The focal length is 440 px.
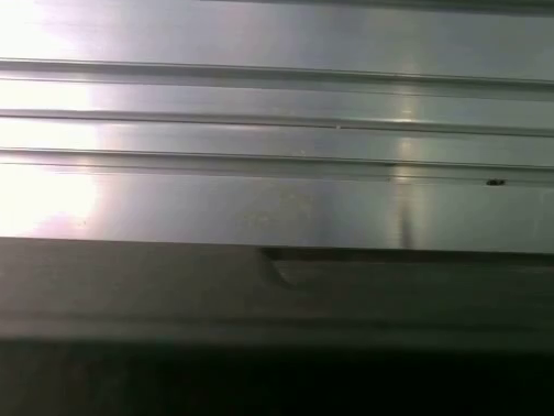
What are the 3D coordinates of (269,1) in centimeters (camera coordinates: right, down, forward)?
(-0.3, -9.4, 20.0)

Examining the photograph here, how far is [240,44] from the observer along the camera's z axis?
0.199m

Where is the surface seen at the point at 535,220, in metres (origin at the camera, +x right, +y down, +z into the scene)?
(0.123, 0.006, 0.212)

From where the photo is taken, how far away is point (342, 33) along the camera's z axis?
0.664 feet

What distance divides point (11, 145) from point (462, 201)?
0.690ft

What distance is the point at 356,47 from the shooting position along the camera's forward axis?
203mm

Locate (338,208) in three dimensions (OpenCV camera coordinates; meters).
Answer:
(0.028, 0.000, 0.206)

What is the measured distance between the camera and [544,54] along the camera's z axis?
20.9 centimetres

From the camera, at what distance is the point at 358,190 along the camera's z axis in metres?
0.206

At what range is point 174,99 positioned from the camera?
0.650ft

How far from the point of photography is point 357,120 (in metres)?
0.204

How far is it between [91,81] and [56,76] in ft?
0.053

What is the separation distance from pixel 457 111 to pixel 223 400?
190 mm

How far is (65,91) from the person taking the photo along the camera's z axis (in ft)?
0.638

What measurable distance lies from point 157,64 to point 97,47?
28 mm

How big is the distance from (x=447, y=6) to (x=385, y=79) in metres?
0.045

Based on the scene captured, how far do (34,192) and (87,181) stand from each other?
0.082 ft

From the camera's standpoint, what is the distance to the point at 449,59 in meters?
0.206
